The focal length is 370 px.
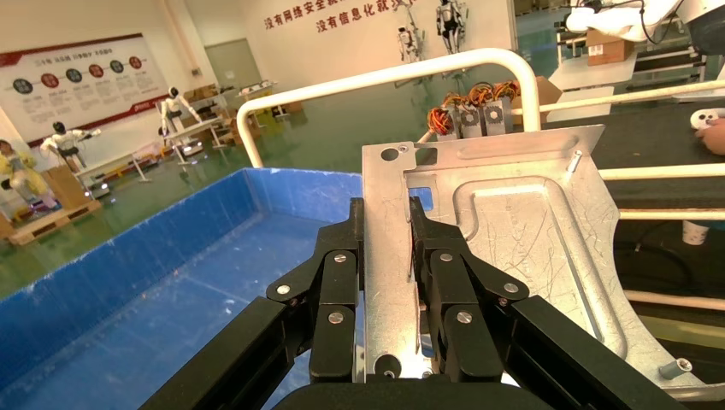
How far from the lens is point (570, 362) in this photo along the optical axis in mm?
82

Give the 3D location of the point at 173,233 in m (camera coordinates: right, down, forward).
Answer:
(-0.282, 0.036, 0.551)

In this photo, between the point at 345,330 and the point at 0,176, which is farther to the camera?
the point at 0,176

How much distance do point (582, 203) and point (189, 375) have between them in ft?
0.610

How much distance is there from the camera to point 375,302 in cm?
13.5

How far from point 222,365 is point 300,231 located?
51.7cm

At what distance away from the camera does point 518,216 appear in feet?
0.616

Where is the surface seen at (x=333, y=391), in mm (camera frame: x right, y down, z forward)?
(-6, 34, 69)

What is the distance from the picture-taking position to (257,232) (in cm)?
62.1

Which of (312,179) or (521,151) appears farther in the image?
(312,179)

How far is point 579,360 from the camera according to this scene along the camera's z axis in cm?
8.1

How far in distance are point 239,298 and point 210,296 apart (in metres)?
0.045

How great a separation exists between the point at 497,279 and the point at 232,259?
1.675ft

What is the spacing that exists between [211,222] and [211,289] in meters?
0.137

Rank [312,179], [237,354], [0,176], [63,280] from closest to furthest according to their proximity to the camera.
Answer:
[237,354] → [63,280] → [312,179] → [0,176]

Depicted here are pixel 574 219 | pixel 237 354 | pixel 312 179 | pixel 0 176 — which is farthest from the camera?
pixel 0 176

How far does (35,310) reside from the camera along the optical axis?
1.391 ft

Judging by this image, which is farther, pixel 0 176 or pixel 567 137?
pixel 0 176

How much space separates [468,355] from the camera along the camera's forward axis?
0.269 ft

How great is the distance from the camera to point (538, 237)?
180mm

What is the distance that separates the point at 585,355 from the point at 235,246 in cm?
57.0

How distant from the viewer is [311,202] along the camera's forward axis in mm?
628

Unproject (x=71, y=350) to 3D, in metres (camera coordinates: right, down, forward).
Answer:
(-0.349, 0.169, 0.441)
